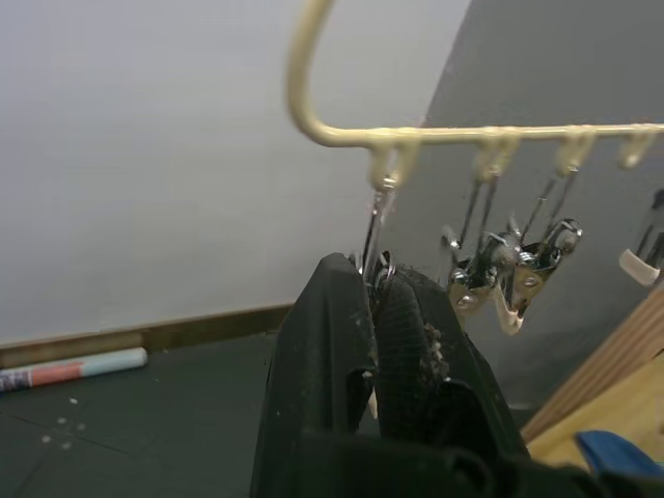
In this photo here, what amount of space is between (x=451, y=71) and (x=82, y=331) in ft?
3.161

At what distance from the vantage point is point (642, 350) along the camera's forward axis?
0.473m

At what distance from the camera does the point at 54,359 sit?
841 mm

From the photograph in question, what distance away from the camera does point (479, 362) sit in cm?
6.8

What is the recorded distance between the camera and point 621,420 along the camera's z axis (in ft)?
1.193

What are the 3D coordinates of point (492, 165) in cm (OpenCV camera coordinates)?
(5.1, -2.7, 12.7)

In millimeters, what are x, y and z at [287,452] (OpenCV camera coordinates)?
(-6, 31, 63)

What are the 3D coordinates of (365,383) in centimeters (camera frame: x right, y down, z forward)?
(0.6, 2.1, 6.4)

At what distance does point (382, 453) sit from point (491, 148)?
94 mm

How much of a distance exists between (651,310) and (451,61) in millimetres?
637

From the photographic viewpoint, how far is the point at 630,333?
20.27 inches

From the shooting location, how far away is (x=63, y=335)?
2.666 ft

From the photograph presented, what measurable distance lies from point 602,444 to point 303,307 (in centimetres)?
37.6

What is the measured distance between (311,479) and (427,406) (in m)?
0.023

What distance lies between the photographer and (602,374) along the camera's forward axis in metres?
0.499

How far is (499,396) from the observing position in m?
0.065

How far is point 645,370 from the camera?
414 millimetres
